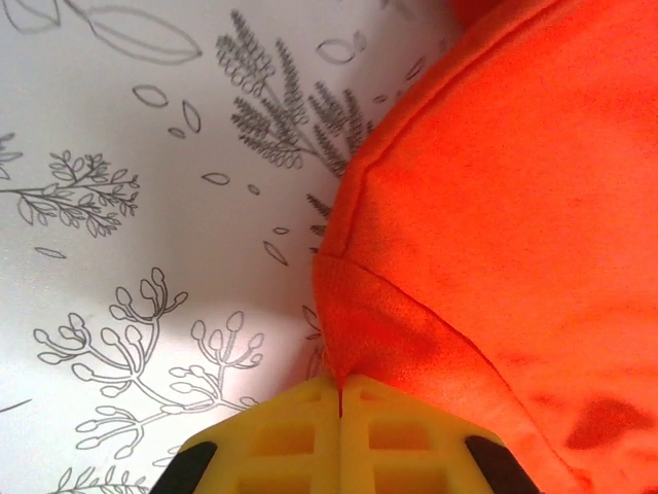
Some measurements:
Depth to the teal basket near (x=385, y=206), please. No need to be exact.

not found

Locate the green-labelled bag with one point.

no green-labelled bag in this image

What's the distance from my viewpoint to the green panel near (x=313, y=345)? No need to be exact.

green panel not visible

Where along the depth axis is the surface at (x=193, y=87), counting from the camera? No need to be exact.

about 9 cm

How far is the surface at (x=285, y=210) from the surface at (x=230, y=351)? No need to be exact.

about 4 cm

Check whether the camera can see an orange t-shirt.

yep

